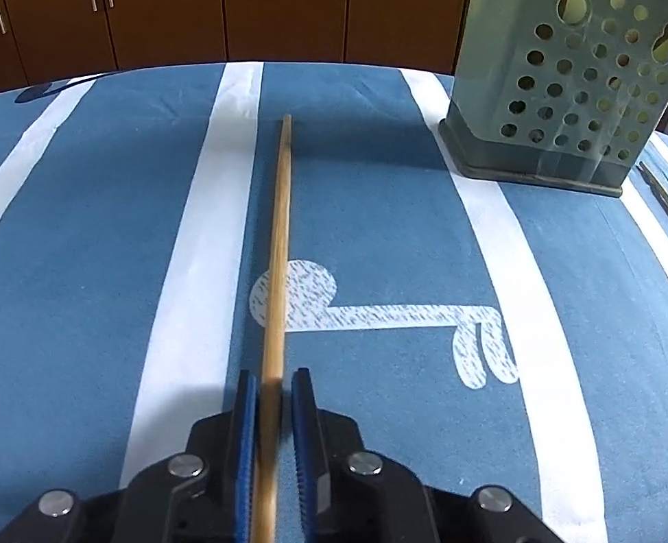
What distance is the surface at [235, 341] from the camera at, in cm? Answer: 13.9
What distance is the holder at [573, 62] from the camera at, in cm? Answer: 16.3
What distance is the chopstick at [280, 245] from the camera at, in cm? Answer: 16.2
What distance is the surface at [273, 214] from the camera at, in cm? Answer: 17.7
